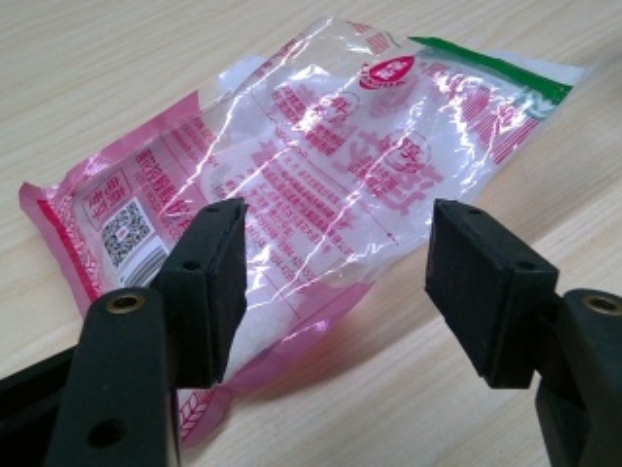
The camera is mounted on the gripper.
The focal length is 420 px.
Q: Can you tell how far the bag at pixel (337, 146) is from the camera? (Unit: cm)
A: About 17.3 cm
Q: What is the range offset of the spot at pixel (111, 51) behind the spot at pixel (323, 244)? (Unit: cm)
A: About 15.1 cm
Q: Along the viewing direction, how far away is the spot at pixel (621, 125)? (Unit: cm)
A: About 20.3 cm
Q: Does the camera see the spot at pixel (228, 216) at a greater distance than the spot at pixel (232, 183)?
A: No
